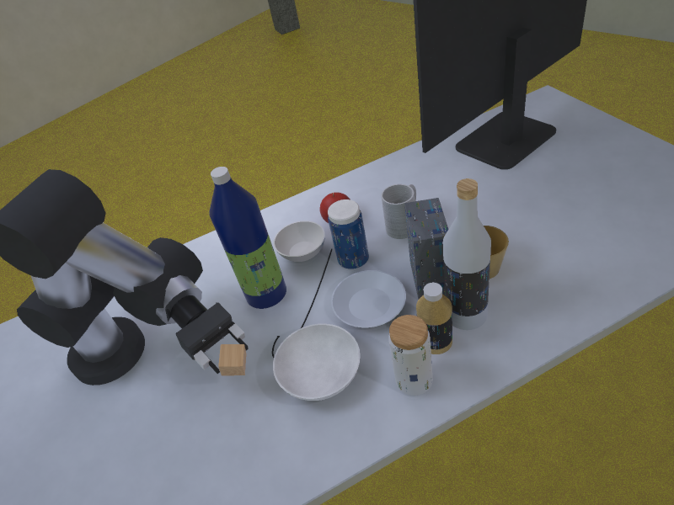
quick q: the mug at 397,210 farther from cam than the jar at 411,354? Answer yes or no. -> Yes.
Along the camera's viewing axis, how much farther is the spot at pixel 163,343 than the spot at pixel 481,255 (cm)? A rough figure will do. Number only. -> 22
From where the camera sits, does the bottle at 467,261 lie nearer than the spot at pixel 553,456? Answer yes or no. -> Yes.
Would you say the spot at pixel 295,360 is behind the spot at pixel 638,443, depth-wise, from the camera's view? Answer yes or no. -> No.
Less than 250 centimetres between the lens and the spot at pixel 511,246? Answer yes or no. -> Yes.
